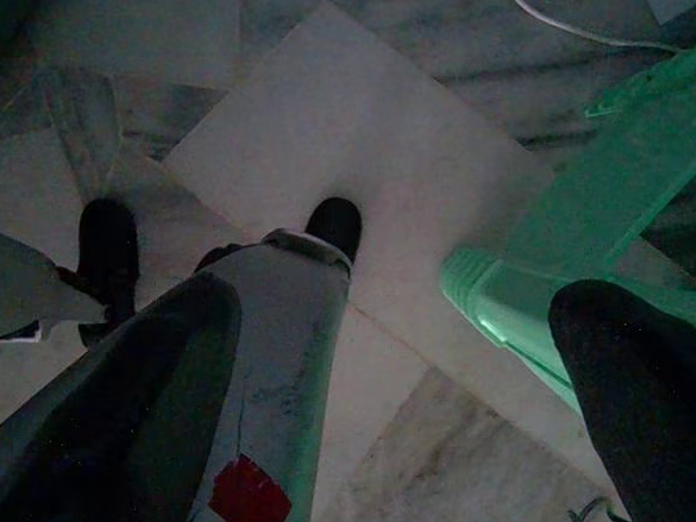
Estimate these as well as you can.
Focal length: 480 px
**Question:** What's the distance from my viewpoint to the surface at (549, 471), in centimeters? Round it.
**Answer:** 68

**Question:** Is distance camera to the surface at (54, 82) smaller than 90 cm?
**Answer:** yes

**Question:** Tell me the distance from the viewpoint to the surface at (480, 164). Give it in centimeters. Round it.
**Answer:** 62

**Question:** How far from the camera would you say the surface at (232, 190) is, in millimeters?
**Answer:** 631

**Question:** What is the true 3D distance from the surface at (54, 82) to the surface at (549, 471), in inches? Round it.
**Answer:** 33

